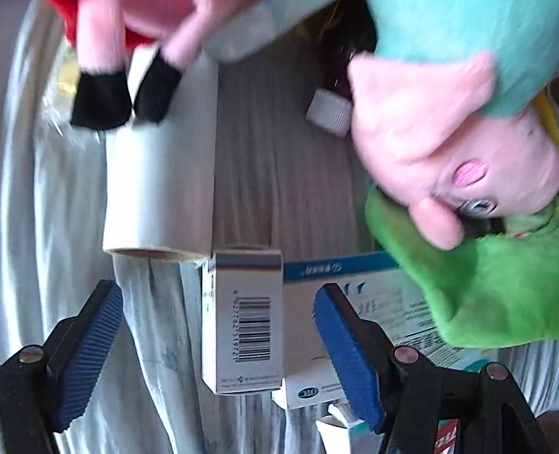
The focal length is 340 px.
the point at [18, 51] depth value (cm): 15
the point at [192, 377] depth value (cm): 15
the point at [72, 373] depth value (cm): 7
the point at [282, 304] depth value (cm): 14
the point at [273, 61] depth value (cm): 19
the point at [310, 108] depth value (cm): 18
